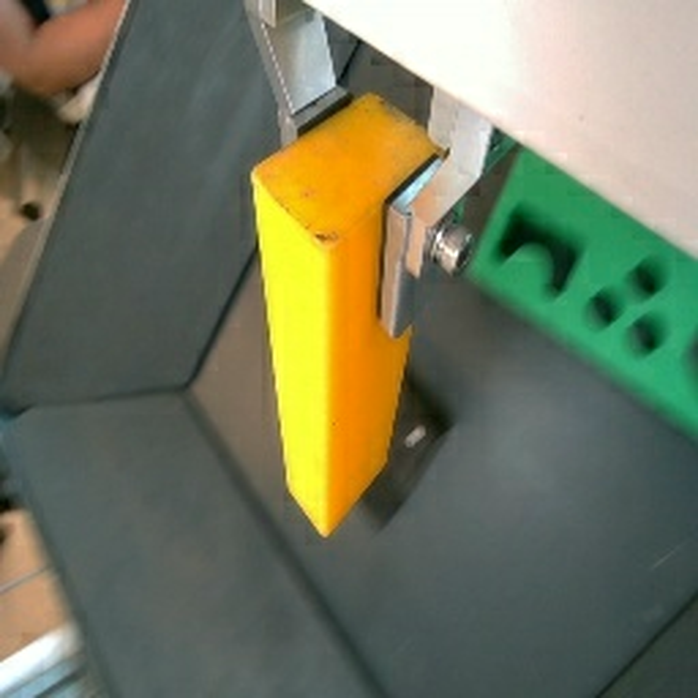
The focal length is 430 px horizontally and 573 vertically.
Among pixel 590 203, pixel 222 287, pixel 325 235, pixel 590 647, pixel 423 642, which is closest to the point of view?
pixel 325 235

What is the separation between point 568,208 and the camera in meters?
0.344

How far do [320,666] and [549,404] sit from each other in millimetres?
319

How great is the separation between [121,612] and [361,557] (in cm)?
27.0

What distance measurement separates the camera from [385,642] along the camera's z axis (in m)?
0.454

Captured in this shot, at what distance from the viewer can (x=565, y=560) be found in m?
0.382

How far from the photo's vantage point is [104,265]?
515 mm

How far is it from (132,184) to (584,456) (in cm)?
52.0

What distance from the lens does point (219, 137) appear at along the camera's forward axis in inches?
19.19

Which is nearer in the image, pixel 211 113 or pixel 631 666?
pixel 631 666

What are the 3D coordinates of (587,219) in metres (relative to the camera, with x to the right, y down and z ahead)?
(0.197, -0.078, 0.338)

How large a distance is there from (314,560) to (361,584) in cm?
5.9

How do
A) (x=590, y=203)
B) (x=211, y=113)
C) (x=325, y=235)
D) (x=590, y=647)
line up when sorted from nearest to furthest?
(x=325, y=235) → (x=590, y=203) → (x=590, y=647) → (x=211, y=113)

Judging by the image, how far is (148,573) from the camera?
48.8 centimetres

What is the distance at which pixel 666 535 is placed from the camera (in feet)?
1.150

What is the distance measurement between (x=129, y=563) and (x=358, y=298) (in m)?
0.481

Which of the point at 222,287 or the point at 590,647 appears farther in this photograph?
the point at 222,287

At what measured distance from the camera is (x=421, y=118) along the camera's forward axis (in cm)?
45.1

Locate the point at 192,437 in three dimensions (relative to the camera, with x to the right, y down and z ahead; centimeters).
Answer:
(-20.0, 8.9, 56.9)

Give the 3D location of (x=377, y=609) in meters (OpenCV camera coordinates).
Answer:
(0.039, 0.212, 0.459)

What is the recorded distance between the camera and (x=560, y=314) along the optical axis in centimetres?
34.4

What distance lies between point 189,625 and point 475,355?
38.0 centimetres

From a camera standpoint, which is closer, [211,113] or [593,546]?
[593,546]
